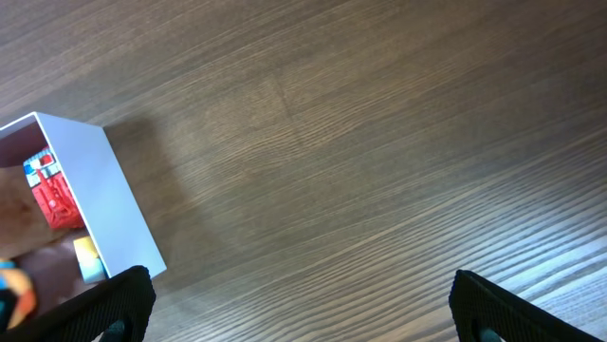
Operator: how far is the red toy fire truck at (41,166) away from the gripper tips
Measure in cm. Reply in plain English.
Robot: I estimate 33.0 centimeters.
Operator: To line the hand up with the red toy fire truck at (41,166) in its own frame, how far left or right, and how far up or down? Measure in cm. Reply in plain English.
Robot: You'd move 25.7 centimeters to the left and 5.1 centimeters down.
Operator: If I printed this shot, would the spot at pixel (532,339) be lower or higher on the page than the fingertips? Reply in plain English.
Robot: In the shot, the spot at pixel (532,339) appears lower than the fingertips.
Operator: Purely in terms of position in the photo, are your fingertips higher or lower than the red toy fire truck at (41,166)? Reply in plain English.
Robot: The fingertips are lower in the photo.
